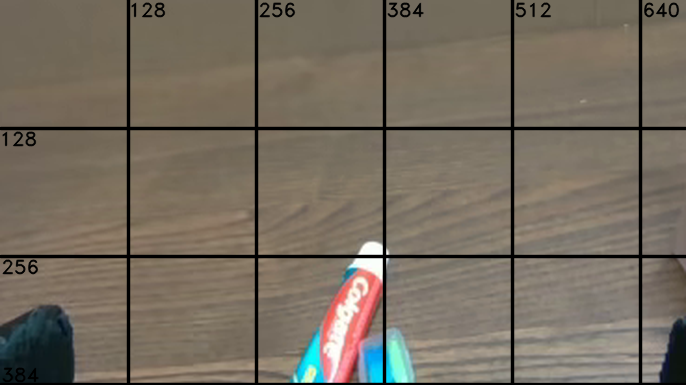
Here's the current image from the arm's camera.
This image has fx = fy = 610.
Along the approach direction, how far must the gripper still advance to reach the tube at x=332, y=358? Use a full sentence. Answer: In the gripper's forward direction, the gap from the tips to the tube at x=332, y=358 measures 5.1 inches.
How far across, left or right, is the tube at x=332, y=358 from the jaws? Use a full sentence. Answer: Seen from the wrist camera, the tube at x=332, y=358 is offset from the fingertips by 0.7 inches left.
